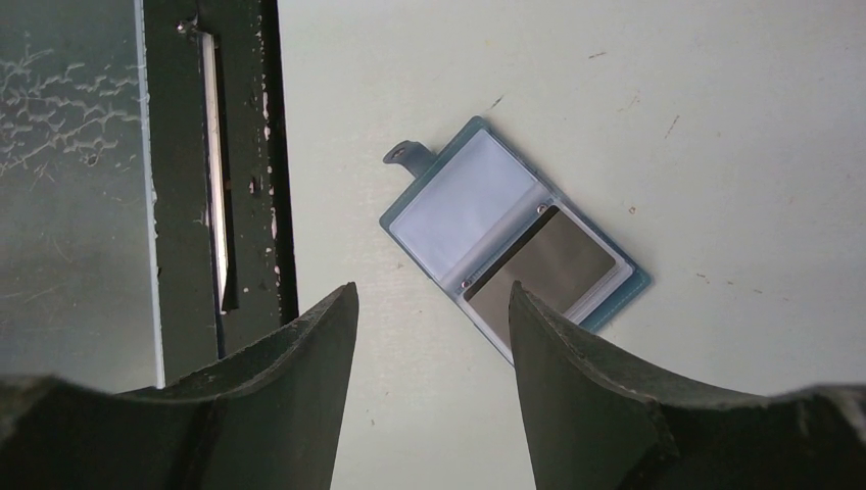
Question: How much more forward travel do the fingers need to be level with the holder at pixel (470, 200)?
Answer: 5.2 in

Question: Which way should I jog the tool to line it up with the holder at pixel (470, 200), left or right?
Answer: right

